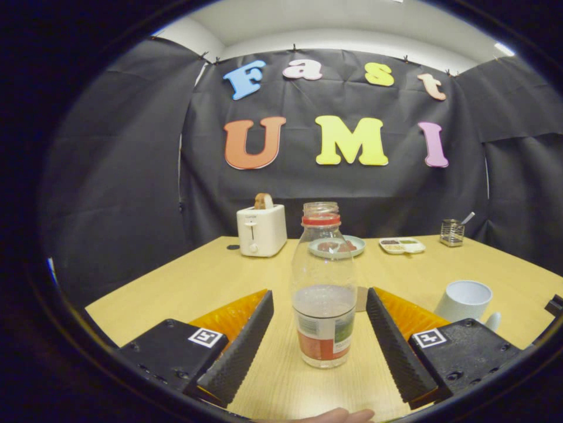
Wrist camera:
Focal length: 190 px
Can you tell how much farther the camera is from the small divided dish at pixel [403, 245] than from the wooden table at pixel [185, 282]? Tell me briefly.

Looks like 0.143 m.

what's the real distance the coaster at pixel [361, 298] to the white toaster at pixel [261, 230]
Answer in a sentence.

My estimate is 0.374 m.

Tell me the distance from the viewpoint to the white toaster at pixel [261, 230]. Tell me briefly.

0.592 m from the camera.

